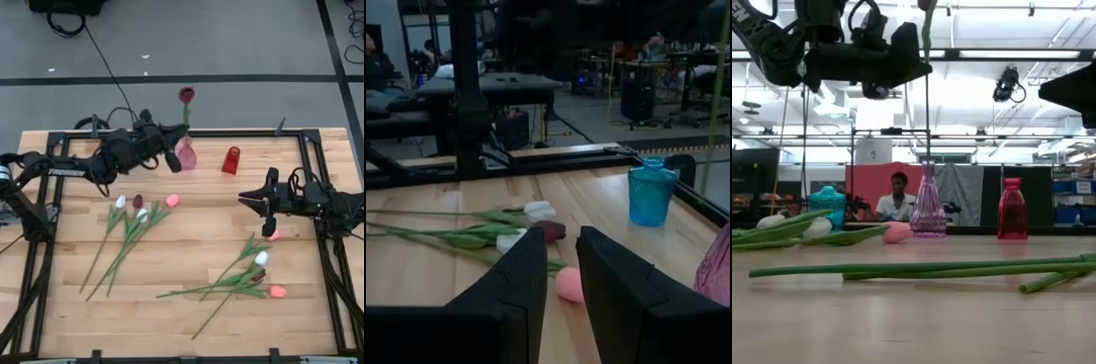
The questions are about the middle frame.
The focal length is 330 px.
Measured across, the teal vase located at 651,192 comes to 65 millimeters.
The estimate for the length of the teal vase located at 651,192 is 102 millimeters.
